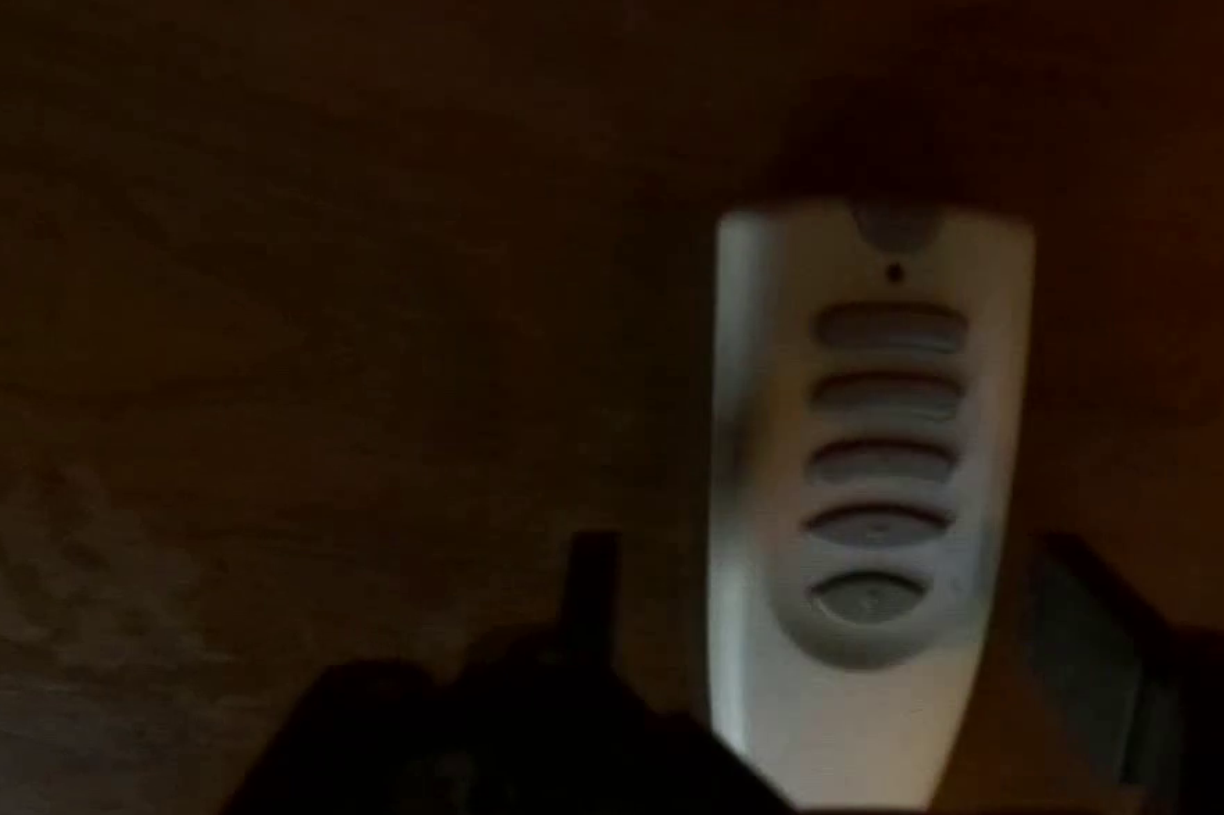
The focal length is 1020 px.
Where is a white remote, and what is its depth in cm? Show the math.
Pixel: (873, 297)
Opposite edges: (712, 499), (1005, 510)
Apparent span = √((1005 − 712)² + (510 − 499)²) = 293 px
Physical span ≈ 5.1 cm
Depth = focal length × physical span / apparent span = 1020 × 5.1 / 293 = 17.8 cm
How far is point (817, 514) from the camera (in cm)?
17.4
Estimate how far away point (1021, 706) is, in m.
0.208
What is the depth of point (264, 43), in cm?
16.3
